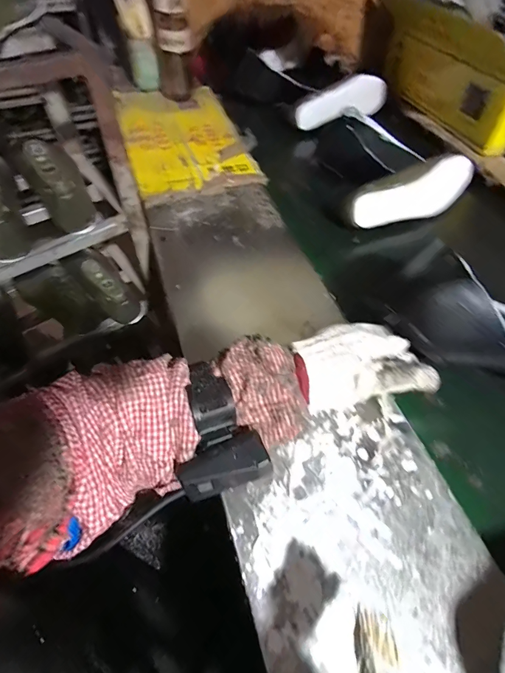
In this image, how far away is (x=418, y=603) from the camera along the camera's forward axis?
300mm

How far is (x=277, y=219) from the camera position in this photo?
24.47 inches

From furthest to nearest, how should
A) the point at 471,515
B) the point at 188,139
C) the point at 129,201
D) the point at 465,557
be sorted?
the point at 188,139
the point at 129,201
the point at 471,515
the point at 465,557

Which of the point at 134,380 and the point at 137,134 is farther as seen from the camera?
the point at 137,134

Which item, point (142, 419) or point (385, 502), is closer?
point (142, 419)

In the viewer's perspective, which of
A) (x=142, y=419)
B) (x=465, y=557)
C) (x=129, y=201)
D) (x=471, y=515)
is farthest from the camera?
(x=129, y=201)

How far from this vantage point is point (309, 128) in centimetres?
85.6

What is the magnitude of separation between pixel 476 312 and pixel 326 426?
0.192m

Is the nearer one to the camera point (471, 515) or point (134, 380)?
point (134, 380)

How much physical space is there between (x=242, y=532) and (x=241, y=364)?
0.158 m

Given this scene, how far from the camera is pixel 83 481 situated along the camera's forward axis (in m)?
0.246

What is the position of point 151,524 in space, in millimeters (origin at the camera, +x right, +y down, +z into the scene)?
(-142, 264, 501)

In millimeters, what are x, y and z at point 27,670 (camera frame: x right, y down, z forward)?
(-109, 163, 174)

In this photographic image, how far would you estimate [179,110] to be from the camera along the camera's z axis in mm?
820

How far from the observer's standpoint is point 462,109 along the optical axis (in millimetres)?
758

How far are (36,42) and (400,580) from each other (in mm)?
717

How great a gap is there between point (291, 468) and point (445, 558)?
0.510 feet

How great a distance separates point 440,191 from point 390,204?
107 millimetres

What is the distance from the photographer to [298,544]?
32.2cm

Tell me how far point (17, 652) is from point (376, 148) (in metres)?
0.934

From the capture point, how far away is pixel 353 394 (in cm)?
35.4

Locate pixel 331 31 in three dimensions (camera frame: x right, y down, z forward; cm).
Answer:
(20.0, -76.7, 89.7)

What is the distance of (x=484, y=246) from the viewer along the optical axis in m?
0.710
